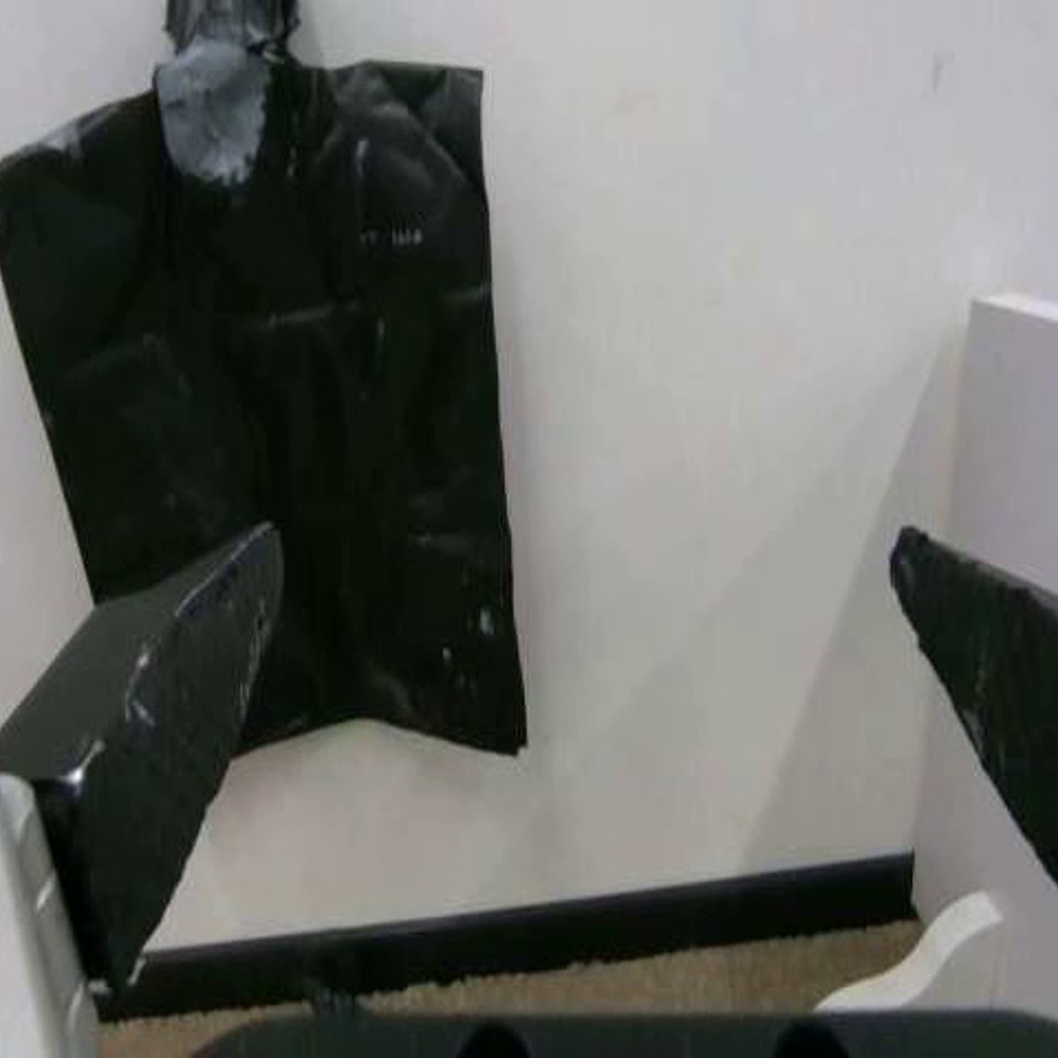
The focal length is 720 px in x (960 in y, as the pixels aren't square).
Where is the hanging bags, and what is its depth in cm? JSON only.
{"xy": [283, 373], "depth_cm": 46.9}
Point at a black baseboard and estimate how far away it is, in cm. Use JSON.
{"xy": [536, 937], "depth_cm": 64.2}
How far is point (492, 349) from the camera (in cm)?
44.7
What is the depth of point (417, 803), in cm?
60.7
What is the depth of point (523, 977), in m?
0.64
